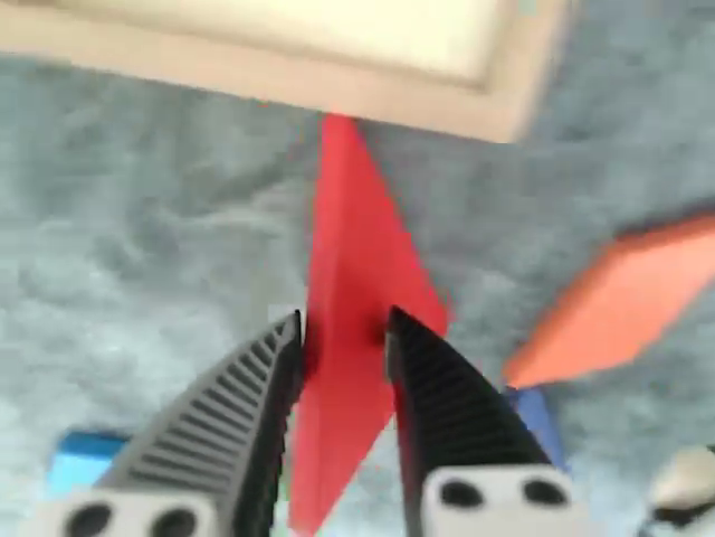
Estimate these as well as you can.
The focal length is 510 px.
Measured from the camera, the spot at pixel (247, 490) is 3.1 in away.
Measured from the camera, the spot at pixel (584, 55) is 4.5 in away.
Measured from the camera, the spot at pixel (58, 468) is 6.5 in away.
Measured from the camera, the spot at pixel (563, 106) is 4.7 in away.
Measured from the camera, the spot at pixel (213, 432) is 3.4 in away.
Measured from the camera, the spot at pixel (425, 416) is 3.5 in away.
